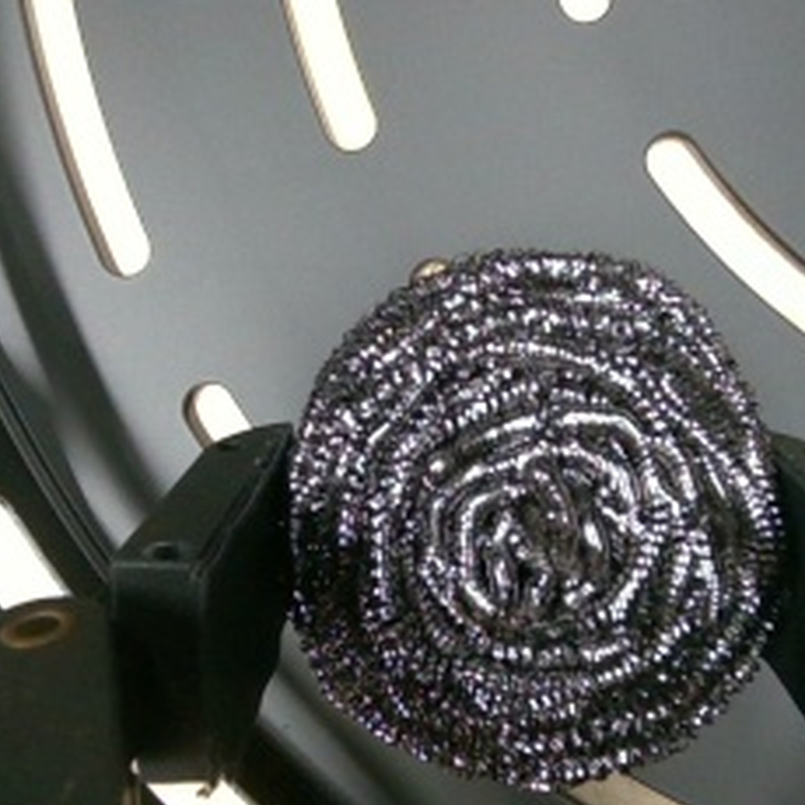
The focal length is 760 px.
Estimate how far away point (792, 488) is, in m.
0.079
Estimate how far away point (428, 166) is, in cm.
11.6
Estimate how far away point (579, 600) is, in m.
0.067
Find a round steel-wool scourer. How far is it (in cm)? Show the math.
Position in the image: (537, 523)
Edge pixels: (537, 253), (537, 785)
Apparent span = 785 - 253 = 532 px
Real span ~ 5.0 cm
Distance = focal length * real span / apparent span = 760 * 5.0 / 532 = 7.1 cm
